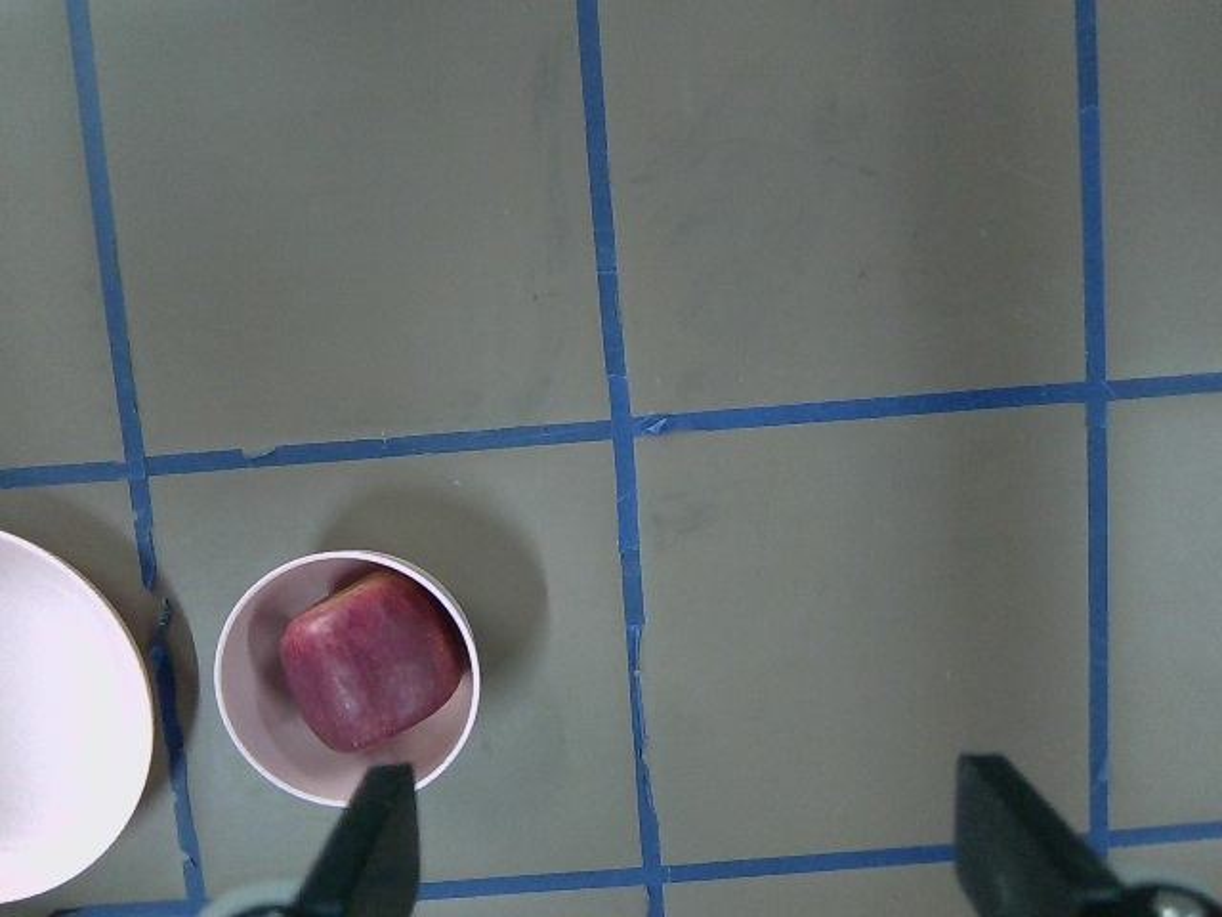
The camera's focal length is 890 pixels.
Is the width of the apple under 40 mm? nope
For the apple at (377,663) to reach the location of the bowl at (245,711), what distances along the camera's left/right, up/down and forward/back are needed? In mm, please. left: 66 mm; down: 27 mm; forward: 21 mm
